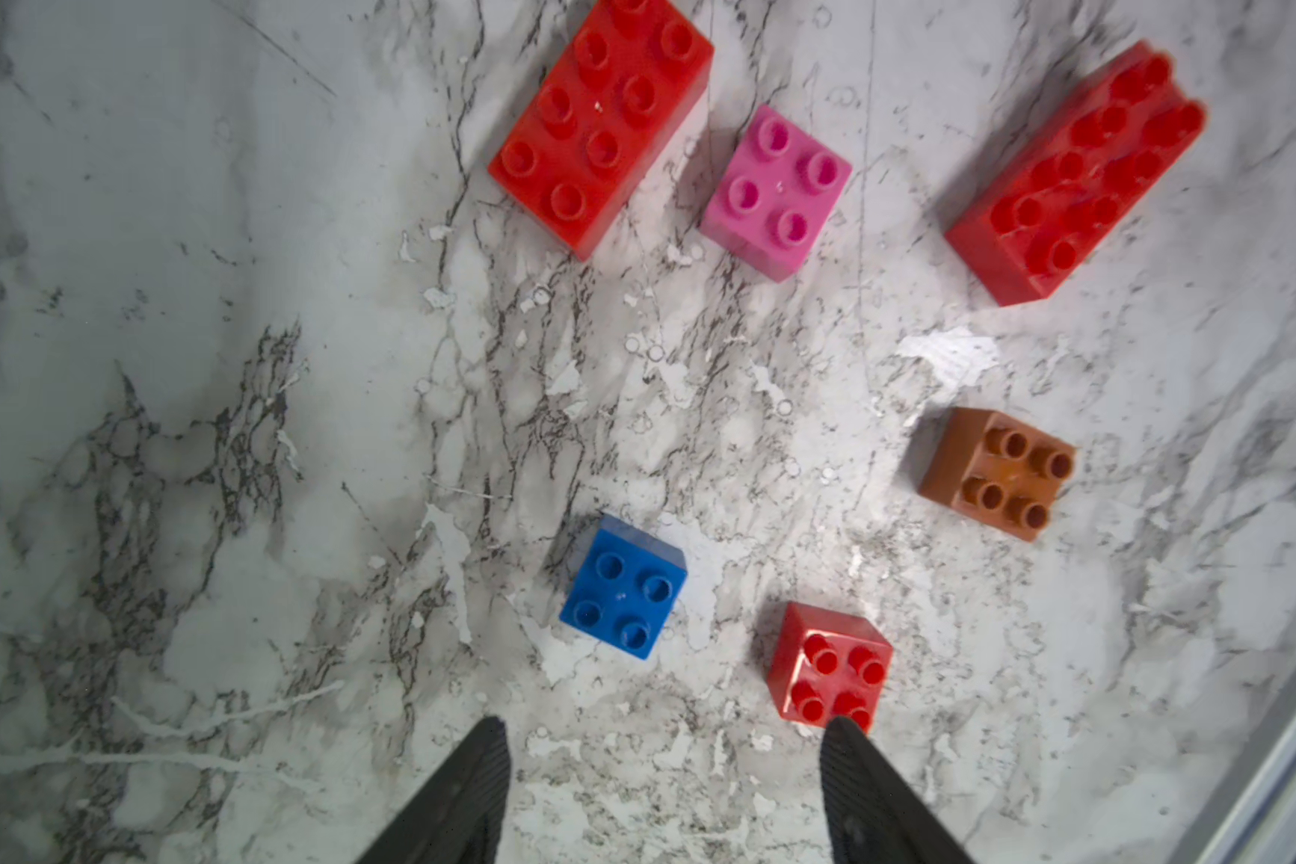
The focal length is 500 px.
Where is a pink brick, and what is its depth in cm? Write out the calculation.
Location: (782, 184)
Endpoints: (726, 169), (824, 222)
Size in the image = √((824 - 726)² + (222 - 169)²) = 111 px
Physical size ≈ 3.1 cm
Depth = focal length · physical size / size in the image = 500 · 3.1 / 111 = 14.0 cm
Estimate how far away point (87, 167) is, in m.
0.141
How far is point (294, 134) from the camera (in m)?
0.143
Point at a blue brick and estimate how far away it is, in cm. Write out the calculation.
Location: (633, 574)
Endpoints: (582, 568), (671, 607)
Size in the image = √((671 - 582)² + (607 - 568)²) = 97 px
Physical size ≈ 2.9 cm
Depth = focal length · physical size / size in the image = 500 · 2.9 / 97 = 14.9 cm
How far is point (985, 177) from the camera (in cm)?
16.0
